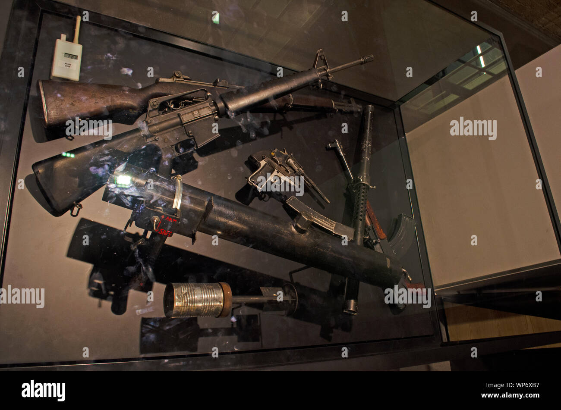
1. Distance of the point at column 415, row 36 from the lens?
1.58 m
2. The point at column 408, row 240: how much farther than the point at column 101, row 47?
0.42 m
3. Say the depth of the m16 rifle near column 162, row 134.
1.12 m
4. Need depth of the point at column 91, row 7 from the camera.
1.20 m
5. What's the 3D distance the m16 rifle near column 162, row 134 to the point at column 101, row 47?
0.35 m
